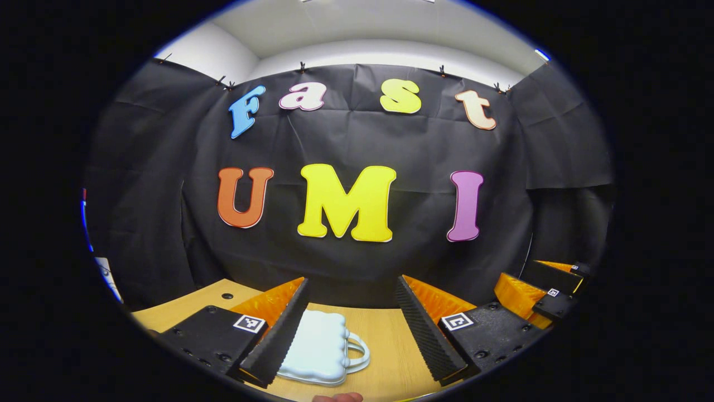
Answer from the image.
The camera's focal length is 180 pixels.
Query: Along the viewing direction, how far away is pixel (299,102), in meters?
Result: 0.622m
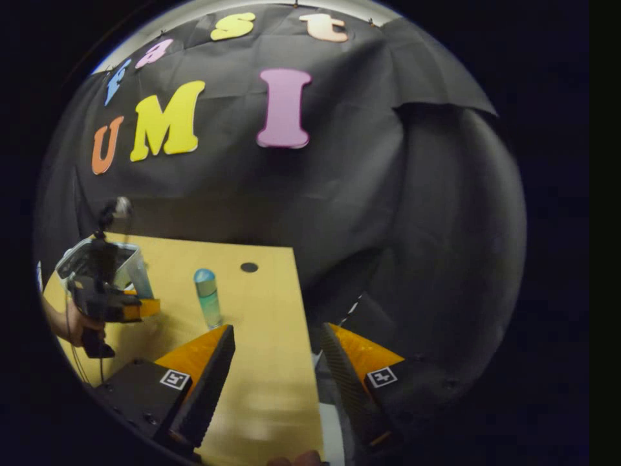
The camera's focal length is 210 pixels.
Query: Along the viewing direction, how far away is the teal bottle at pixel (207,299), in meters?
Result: 0.311m
